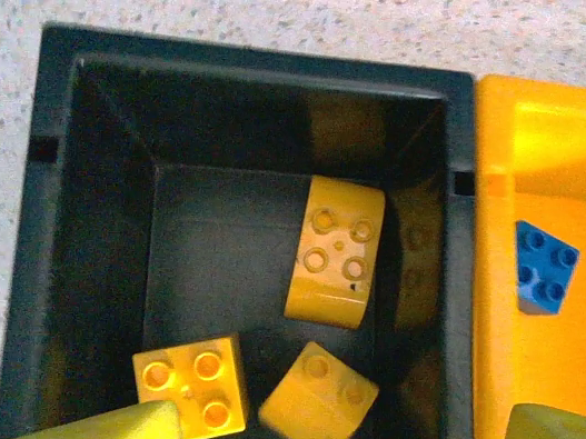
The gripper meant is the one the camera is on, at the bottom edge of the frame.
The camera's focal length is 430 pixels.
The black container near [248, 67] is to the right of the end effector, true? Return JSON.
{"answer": false}
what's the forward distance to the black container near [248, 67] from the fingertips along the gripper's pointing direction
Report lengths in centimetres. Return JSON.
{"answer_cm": 6.3}
